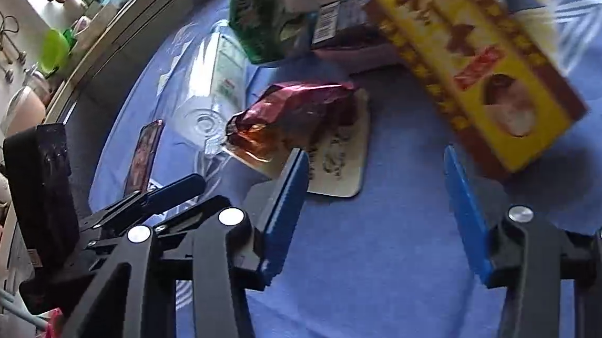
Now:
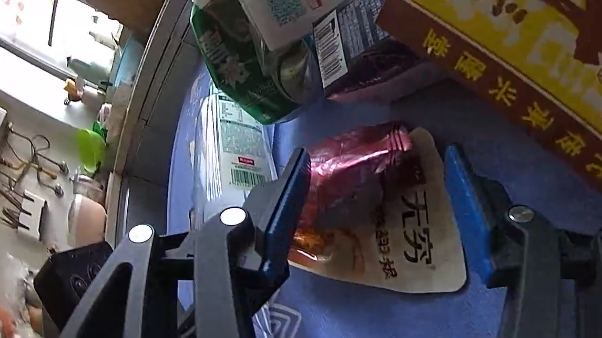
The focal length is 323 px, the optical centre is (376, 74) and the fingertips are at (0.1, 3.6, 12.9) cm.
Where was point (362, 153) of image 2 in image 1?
[322, 85]
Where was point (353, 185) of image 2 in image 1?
[311, 101]
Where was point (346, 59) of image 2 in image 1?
[335, 29]
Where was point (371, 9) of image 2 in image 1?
[360, 7]
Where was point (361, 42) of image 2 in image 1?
[348, 23]
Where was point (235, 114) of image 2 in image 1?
[230, 52]
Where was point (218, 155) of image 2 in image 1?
[209, 73]
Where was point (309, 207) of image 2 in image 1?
[276, 110]
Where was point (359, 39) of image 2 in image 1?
[347, 21]
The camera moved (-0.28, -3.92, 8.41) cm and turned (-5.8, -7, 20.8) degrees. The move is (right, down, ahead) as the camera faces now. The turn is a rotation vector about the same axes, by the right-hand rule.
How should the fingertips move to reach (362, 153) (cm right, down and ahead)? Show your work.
In image 1: (322, 85)
Lens distortion: small
Corrected for the turn = (322, 85) rotated by (5.8, 7, -20.8) degrees = (363, 64)
Shift in y = 64 - 153 = -89 px
Pixels from centre = 64 - 74 = -10 px
Depth = (focal length * move down - pixels from centre * move ahead) / shift = (323 * (-3.92) - (-10) * 8.41) / (-89) = (-1266.16 - (-84.1)) / (-89) = -1182.06 / (-89) = 13.3 cm
Right of the camera = (x - centre x) * depth / focal length = (362 - 376) * 13.3 / 323 = -0.6 cm
Down from the camera = (y - centre y) * depth / focal length = (153 - 74) * 13.3 / 323 = 3.3 cm
From the fingertips = (right, down, depth) - fingertips = (-0.6, 3.3, 13.3) - (0.1, 3.6, 12.9) = (-0.7, -0.3, 0.4) cm
Is that point where the fingertips would close? maybe
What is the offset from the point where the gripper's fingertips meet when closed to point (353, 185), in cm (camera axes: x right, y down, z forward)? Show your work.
In image 1: (311, 101)
Lens distortion: small
Corrected for the turn = (311, 101) rotated by (5.8, 7, -20.8) degrees = (358, 83)
Shift in y = 83 - 185 = -102 px
Pixels from centre = 83 - 74 = 9 px
Depth = (focal length * move down - pixels from centre * move ahead) / shift = (323 * (-3.92) - 9 * 8.41) / (-102) = (-1266.16 - 75.69) / (-102) = -1341.85 / (-102) = 13.2 cm
Right of the camera: about -1.0 cm
Down from the camera: about 4.7 cm
From the fingertips = (right, down, depth) - fingertips = (-1.0, 4.7, 13.2) - (0.1, 3.6, 12.9) = (-1.1, 1.1, 0.3) cm
Is that point where the fingertips would close? maybe
